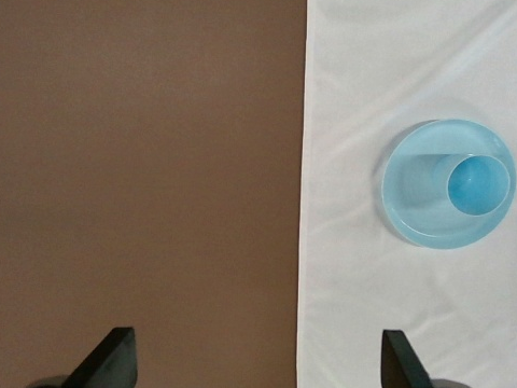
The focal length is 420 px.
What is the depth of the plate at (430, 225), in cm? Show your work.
True size ≈ 18.3 cm
Edge pixels: (449, 120), (449, 248)
Size in the image = 248 − 120 = 128 px
Depth = focal length × true size ÷ size in the image = 420 × 18.3 ÷ 128 = 60.0 cm
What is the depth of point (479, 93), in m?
0.561
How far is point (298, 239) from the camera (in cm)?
61.6
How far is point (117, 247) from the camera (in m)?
0.628
